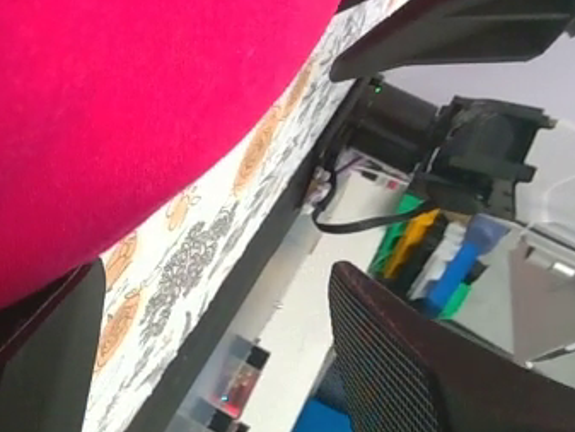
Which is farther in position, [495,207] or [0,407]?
[495,207]

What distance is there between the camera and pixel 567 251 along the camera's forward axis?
103.7 cm

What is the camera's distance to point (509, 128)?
0.513m

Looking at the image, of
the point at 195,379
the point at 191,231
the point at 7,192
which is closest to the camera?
the point at 7,192

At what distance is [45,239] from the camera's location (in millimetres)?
107

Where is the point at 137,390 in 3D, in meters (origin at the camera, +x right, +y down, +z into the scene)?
(-0.065, 0.075, 0.288)

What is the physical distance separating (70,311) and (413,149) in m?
0.448

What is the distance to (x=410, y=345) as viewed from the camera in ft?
0.313

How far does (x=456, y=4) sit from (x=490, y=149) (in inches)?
12.35

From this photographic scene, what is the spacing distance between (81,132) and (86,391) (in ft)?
0.194

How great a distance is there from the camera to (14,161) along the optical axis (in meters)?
0.086

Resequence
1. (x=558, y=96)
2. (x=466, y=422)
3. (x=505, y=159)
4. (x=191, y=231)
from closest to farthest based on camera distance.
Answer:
(x=466, y=422)
(x=191, y=231)
(x=505, y=159)
(x=558, y=96)

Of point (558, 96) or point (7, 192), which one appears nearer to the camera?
point (7, 192)

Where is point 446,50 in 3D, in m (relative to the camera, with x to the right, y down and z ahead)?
(0.056, -0.059, 0.243)

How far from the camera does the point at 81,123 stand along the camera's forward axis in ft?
0.327

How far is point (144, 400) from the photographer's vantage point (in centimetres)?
31.3

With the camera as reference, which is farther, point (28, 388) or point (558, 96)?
point (558, 96)

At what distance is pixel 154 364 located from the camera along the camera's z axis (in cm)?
29.4

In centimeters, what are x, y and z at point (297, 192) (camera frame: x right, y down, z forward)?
(0.7, -1.8, 49.7)

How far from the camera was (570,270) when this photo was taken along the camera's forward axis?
3.472 ft

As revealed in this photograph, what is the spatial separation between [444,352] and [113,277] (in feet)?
0.363

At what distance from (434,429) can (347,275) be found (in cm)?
5.7

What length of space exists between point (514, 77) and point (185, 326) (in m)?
0.603
